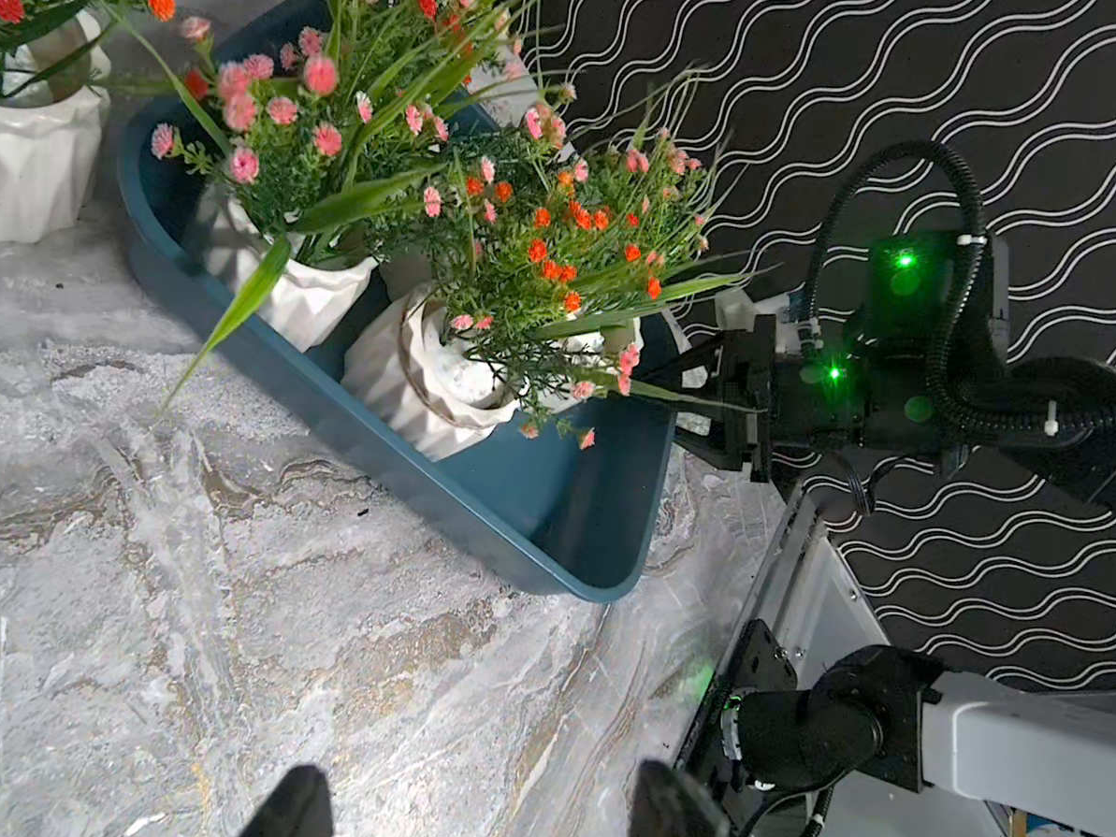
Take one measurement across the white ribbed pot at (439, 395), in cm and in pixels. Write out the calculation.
Real size ≈ 8.2 cm
Edges: (375, 320), (469, 446)
Size in pixels = sqrt((469 - 375)^2 + (446 - 320)^2) = 157 px
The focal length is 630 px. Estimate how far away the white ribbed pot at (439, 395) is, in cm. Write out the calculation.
Distance from the camera = focal length * real size / size in pixels = 630 * 8.2 / 157 = 32.9 cm
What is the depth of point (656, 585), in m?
0.51
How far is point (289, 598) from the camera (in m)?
0.33
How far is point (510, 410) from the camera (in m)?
0.35
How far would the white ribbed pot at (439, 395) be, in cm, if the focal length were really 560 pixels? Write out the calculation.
Distance from the camera = focal length * real size / size in pixels = 560 * 8.2 / 157 = 29.2 cm
